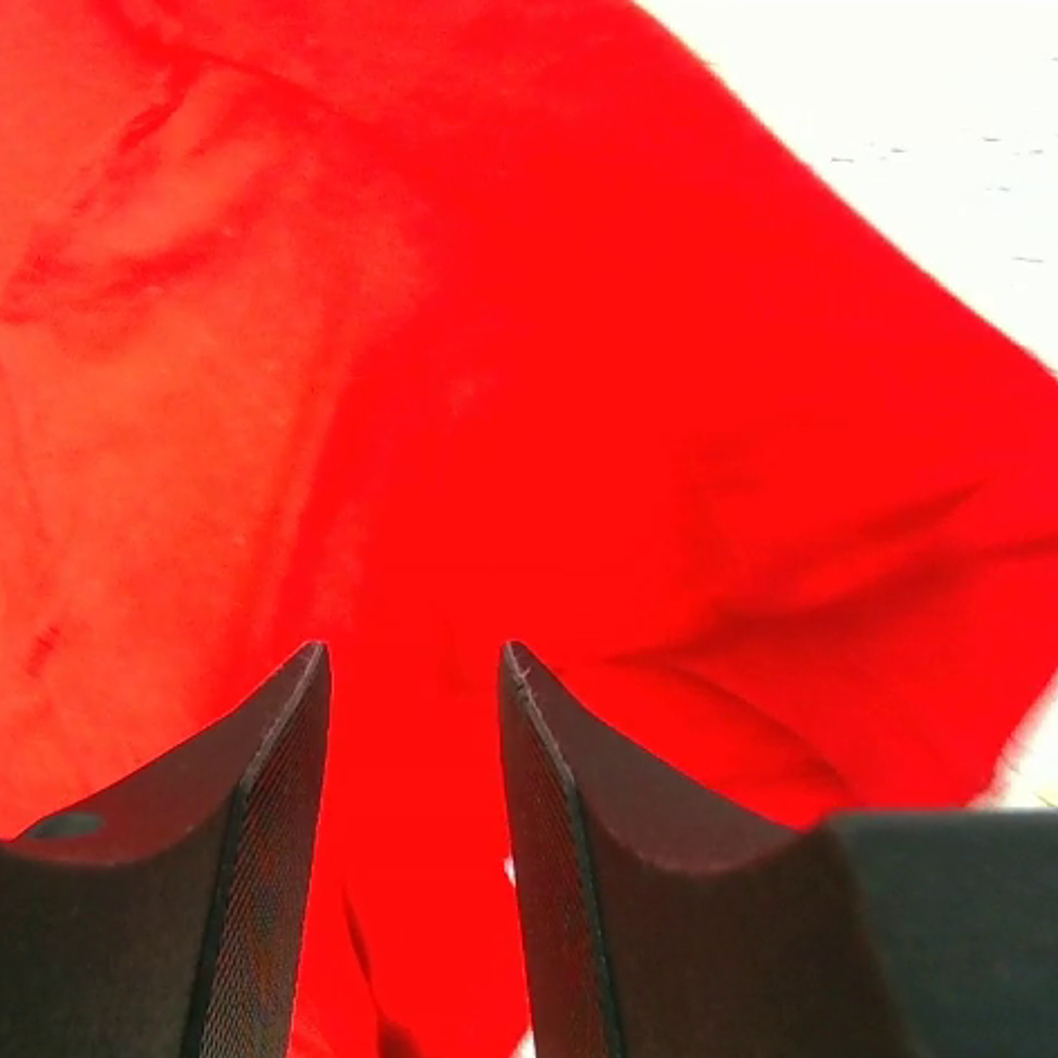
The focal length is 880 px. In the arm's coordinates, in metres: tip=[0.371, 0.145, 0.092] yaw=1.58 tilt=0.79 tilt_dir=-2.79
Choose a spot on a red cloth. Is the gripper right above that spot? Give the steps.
Red cloth: pixel (431, 335)
Where the gripper would land: (511, 585)
Offset right in the picture ≈ -0.021 m
Offset up in the picture ≈ 0.061 m
Picture right, in the arm's axes = (cos(yaw), sin(yaw)) = (cos(1.58), sin(1.58)) = (-0.009, 1.000)
Picture up, in the arm's axes = (-sin(yaw), cos(yaw)) = (-1.000, -0.009)
Move = offset right * picture right + offset up * picture up = -0.021 * (-0.009, 1.000) + 0.061 * (-1.000, -0.009) = (-0.061, -0.022) m
Target = tip + move = (0.371, 0.145) + (-0.061, -0.022) = (0.310, 0.123) m
Distance to move = sqrt((-0.061)^2 + (-0.022)^2) = 0.065 m
Lined up (within 0.02 m)? 0.065 >= 0.02, so no
